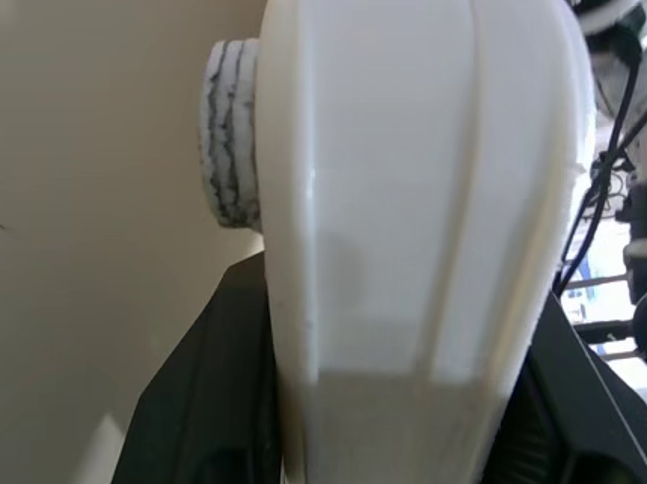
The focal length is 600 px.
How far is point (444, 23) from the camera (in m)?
0.053
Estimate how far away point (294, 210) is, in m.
0.053
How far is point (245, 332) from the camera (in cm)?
6.7
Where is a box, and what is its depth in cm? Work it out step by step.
Location: (417, 208)
Opposite edges: (261, 217), (569, 217)
Apparent size = 569 - 261 = 308 px
Real size: about 2.8 cm
Distance = focal length * real size / apparent size = 600 * 2.8 / 308 = 5.5 cm
